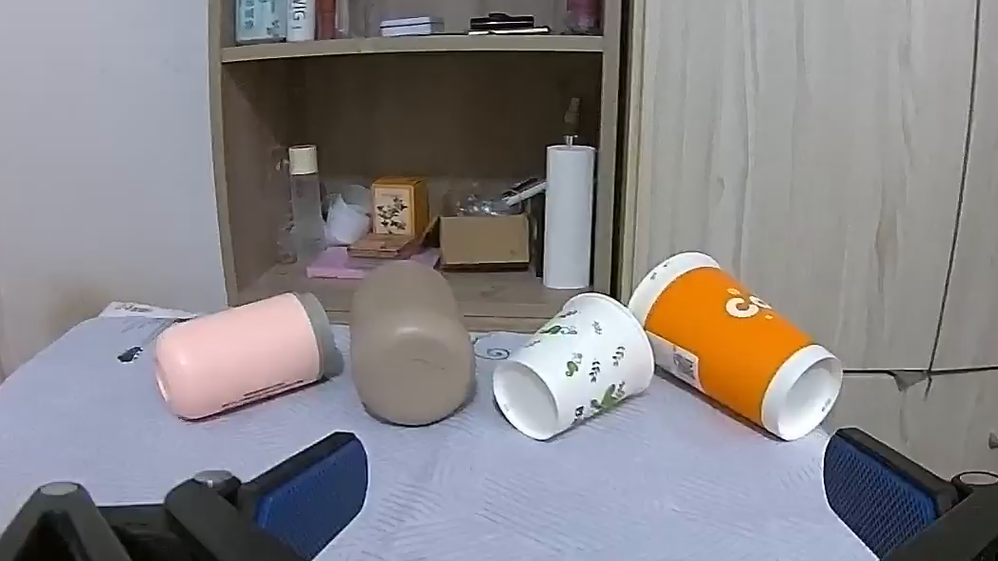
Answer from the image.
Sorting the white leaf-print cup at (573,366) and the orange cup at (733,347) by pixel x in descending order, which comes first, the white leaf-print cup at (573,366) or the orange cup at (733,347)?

The orange cup

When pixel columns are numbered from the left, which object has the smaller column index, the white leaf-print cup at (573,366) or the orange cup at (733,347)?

The white leaf-print cup

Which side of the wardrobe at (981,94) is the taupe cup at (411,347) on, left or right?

Left

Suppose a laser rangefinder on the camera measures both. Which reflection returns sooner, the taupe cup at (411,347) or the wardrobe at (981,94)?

The taupe cup

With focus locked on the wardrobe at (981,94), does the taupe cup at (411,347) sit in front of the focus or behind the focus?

In front of the focus

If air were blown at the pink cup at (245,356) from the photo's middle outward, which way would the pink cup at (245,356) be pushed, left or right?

Left

